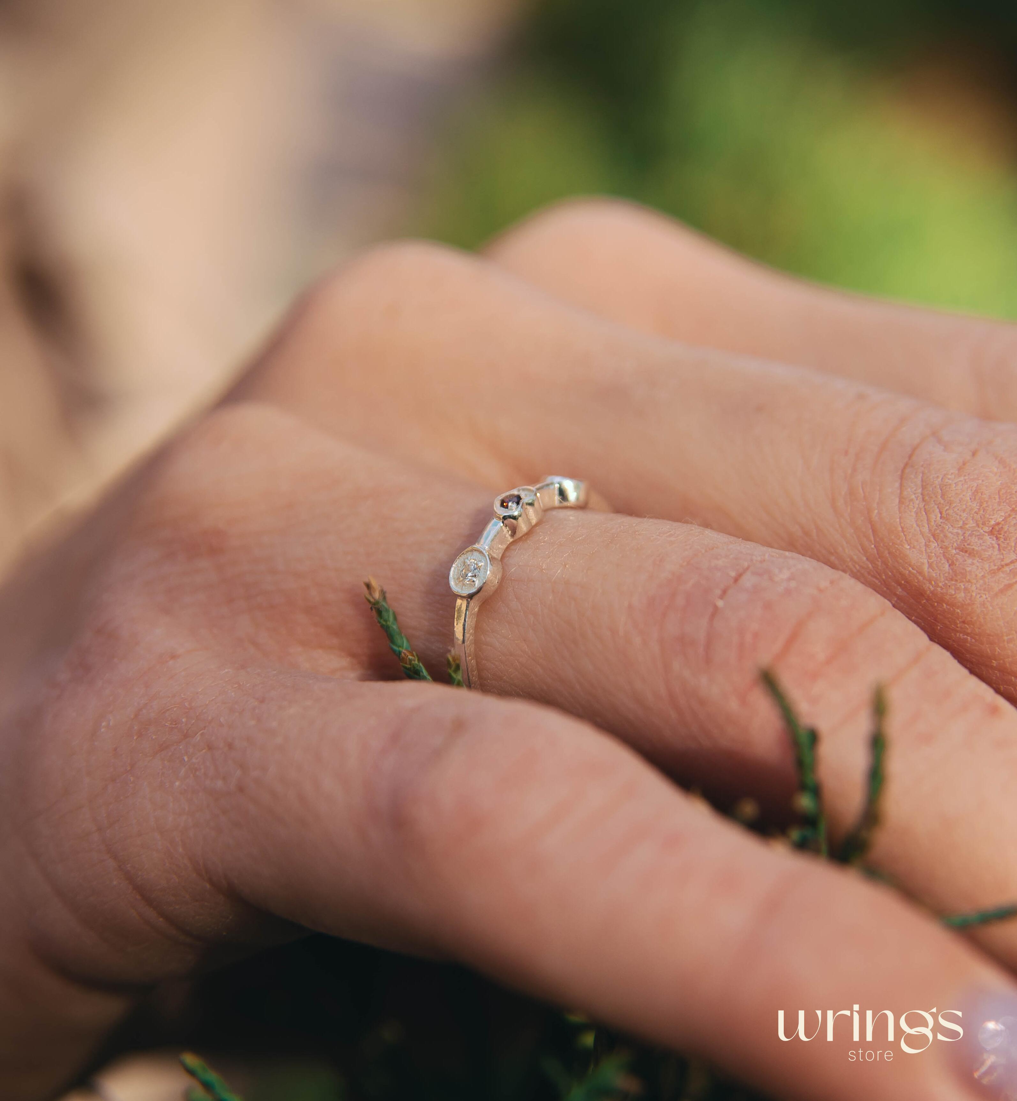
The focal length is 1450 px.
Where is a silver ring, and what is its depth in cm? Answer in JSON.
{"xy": [490, 550], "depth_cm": 12.4}
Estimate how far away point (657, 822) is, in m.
0.098
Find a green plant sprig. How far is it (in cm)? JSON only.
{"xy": [394, 632], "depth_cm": 11.6}
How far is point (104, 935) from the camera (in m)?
0.123
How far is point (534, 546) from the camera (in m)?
0.125
